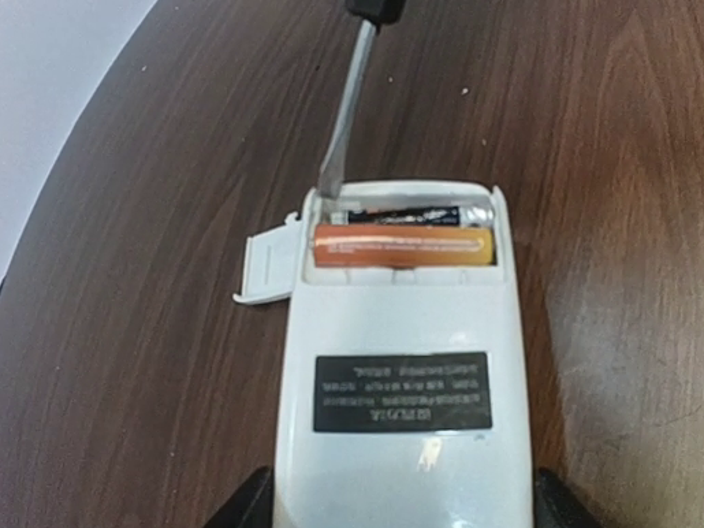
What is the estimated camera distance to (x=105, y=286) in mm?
280

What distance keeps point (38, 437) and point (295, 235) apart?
26.2 centimetres

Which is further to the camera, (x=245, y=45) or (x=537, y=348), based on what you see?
(x=245, y=45)

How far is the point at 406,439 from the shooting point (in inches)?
3.40

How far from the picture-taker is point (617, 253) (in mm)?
121

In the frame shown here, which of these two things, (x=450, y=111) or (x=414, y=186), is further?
(x=450, y=111)

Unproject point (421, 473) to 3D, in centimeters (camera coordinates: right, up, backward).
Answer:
(1.3, -4.1, -8.3)

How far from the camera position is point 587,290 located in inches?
4.80

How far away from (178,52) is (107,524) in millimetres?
392

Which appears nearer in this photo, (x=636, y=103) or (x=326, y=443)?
(x=326, y=443)

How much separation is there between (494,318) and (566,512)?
0.045 m

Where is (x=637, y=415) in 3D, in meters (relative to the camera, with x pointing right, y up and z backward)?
(0.075, -0.041, -0.101)

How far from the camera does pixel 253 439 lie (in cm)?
16.6

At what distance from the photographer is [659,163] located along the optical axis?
12.2cm

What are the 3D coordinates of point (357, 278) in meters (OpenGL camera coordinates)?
(0.001, -0.003, -0.106)

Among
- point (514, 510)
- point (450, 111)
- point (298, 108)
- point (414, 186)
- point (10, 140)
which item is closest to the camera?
point (514, 510)

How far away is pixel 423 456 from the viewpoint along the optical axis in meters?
0.084

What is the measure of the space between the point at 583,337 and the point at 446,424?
57 millimetres

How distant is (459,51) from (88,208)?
1.072 ft

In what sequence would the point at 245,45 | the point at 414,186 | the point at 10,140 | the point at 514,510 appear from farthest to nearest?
the point at 10,140 → the point at 245,45 → the point at 414,186 → the point at 514,510

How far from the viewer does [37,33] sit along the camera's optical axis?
47.1cm

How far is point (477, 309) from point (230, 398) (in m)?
0.122

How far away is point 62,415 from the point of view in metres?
0.258
